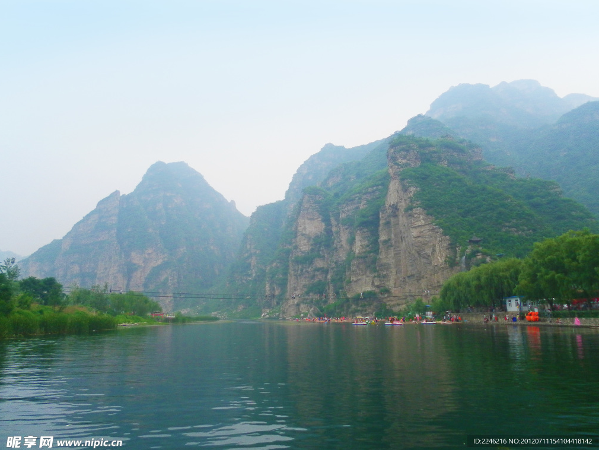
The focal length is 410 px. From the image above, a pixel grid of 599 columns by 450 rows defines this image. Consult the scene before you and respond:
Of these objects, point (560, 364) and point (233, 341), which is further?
point (233, 341)

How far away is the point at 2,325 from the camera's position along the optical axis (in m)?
45.1

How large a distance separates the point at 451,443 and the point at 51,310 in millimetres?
72994

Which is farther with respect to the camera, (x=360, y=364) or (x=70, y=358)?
(x=70, y=358)

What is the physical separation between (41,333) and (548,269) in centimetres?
6558

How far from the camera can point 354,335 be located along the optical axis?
182 feet

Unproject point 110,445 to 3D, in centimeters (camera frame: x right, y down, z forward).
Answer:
(-482, 562, 1044)

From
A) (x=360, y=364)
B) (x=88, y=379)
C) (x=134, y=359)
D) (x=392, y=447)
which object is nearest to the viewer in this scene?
(x=392, y=447)

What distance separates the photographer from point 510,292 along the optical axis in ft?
221

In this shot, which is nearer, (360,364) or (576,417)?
(576,417)

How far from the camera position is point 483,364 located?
22172 millimetres

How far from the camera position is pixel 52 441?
10.9 m

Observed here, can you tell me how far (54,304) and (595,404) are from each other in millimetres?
82318

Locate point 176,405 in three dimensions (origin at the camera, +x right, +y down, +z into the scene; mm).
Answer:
(-4482, 6560, 14895)

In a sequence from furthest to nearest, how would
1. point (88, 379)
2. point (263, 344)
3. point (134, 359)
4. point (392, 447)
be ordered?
1. point (263, 344)
2. point (134, 359)
3. point (88, 379)
4. point (392, 447)

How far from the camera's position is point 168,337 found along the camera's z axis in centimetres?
5721

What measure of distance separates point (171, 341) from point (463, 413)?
4177 cm

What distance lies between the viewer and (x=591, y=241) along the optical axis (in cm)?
4450

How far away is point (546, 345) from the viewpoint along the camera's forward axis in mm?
29742

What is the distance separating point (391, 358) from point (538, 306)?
51.2 metres

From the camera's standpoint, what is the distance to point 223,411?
13.9 metres

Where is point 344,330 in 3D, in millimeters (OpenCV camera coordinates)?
(8000, 18669, 71974)

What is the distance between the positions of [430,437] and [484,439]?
52.3 inches
